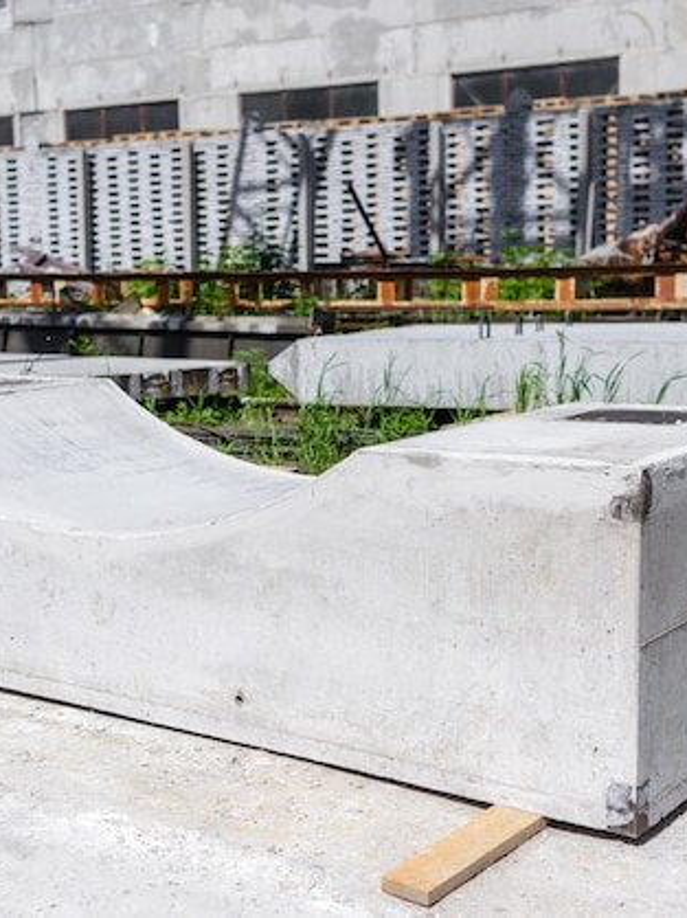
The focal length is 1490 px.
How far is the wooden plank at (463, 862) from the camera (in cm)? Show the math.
Opposite edges: (395, 898), (530, 813)
Physical size ≈ 39.3 cm
Apparent size = √((530 − 395)² + (898 − 813)²) = 160 px
Distance = focal length × physical size ÷ apparent size = 1490 × 39.3 ÷ 160 = 366.0 cm
